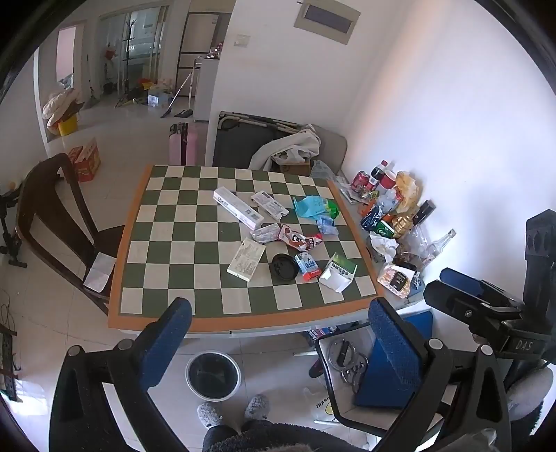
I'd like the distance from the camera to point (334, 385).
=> 720 millimeters.
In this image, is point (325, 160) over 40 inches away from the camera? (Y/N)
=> Y.
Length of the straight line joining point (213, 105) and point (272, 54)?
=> 548 millimeters.
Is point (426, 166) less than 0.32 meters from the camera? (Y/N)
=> N.
